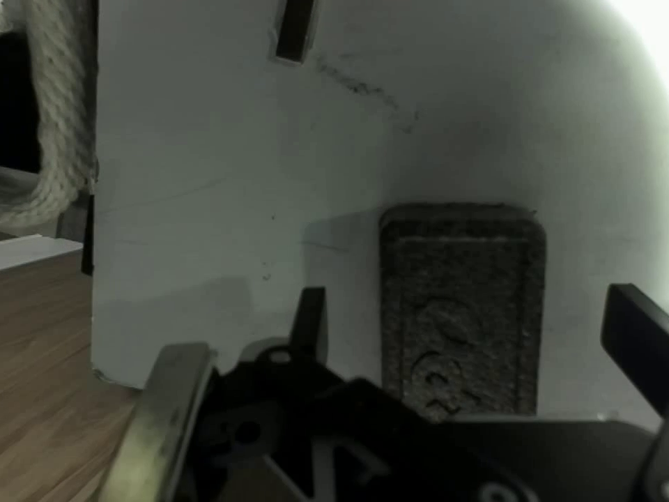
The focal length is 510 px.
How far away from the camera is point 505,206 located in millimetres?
168

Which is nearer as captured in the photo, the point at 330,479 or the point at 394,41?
the point at 330,479

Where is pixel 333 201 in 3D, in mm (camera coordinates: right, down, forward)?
(0, -18, 183)

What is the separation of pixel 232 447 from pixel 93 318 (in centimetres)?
12.2

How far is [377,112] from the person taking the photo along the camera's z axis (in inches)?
6.88

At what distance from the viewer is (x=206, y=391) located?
0.102 metres

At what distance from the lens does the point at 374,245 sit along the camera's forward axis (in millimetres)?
183

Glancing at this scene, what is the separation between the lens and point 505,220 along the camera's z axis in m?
0.147

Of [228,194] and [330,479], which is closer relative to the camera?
[330,479]

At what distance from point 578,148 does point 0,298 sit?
38.18 inches

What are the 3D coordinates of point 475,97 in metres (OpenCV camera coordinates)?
(0.047, -0.051, 0.167)

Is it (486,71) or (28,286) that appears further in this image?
(28,286)

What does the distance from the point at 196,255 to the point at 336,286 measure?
5.5cm

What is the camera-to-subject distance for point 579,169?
16.4cm

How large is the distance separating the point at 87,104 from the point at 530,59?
0.170 meters

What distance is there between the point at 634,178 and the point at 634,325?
0.054 m

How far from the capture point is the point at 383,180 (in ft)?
0.586

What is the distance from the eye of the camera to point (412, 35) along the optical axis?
6.60 inches

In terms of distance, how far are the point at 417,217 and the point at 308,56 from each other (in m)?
0.069

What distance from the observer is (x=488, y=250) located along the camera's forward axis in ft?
0.477

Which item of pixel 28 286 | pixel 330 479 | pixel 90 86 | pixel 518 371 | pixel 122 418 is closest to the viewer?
pixel 330 479

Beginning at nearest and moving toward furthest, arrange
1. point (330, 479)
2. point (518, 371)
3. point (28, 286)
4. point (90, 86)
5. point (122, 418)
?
1. point (330, 479)
2. point (518, 371)
3. point (90, 86)
4. point (122, 418)
5. point (28, 286)

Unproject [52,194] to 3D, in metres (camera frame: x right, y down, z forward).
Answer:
(-0.123, -0.025, 0.236)
